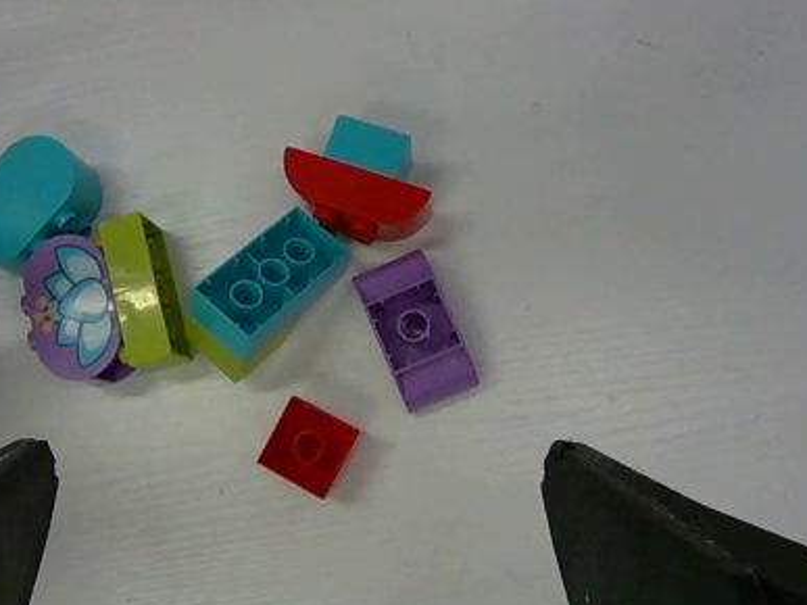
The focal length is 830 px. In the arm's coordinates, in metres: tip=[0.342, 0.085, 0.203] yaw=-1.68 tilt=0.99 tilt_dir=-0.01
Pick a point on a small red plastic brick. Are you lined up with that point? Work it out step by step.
Small red plastic brick: at (307, 451)
Where the gripper would land if lowered straight down: (376, 455)
Offset right in the picture: about -0.026 m
Offset up in the picture: about 0.002 m
Picture right, in the arm's axes = (cos(yaw), sin(yaw)) = (cos(-1.68), sin(-1.68)) = (-0.109, -0.994)
Picture up, in the arm's axes = (-sin(yaw), cos(yaw)) = (0.994, -0.109)
Move = offset right * picture right + offset up * picture up = -0.026 * (-0.109, -0.994) + 0.002 * (0.994, -0.109) = (0.005, 0.026) m
Goal = tip + move = (0.342, 0.085) + (0.005, 0.026) = (0.347, 0.111) m
Distance to move = sqrt(0.005^2 + 0.026^2) = 0.026 m
Lined up (within 0.02 m)? 0.026 >= 0.02, so no
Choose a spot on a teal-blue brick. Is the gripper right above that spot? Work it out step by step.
Teal-blue brick: at (280, 274)
Where the gripper would land if lowered straight down: (376, 455)
Offset right in the picture: about -0.035 m
Offset up in the picture: about 0.074 m
Picture right, in the arm's axes = (cos(yaw), sin(yaw)) = (cos(-1.68), sin(-1.68)) = (-0.109, -0.994)
Picture up, in the arm's axes = (-sin(yaw), cos(yaw)) = (0.994, -0.109)
Move = offset right * picture right + offset up * picture up = -0.035 * (-0.109, -0.994) + 0.074 * (0.994, -0.109) = (0.077, 0.027) m
Goal = tip + move = (0.342, 0.085) + (0.077, 0.027) = (0.419, 0.112) m
Distance to move = sqrt(0.077^2 + 0.027^2) = 0.082 m
Lined up (within 0.02 m)? 0.082 >= 0.02, so no
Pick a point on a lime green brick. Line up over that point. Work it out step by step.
Lime green brick: at (136, 253)
Where the gripper would land if lowered straight down: (376, 455)
Offset right in the picture: about -0.096 m
Offset up in the picture: about 0.084 m
Picture right, in the arm's axes = (cos(yaw), sin(yaw)) = (cos(-1.68), sin(-1.68)) = (-0.109, -0.994)
Picture up, in the arm's axes = (-sin(yaw), cos(yaw)) = (0.994, -0.109)
Move = offset right * picture right + offset up * picture up = -0.096 * (-0.109, -0.994) + 0.084 * (0.994, -0.109) = (0.094, 0.086) m
Goal = tip + move = (0.342, 0.085) + (0.094, 0.086) = (0.436, 0.171) m
Distance to move = sqrt(0.094^2 + 0.086^2) = 0.127 m
Lined up to begin with (within 0.02 m)? 0.127 >= 0.02, so no
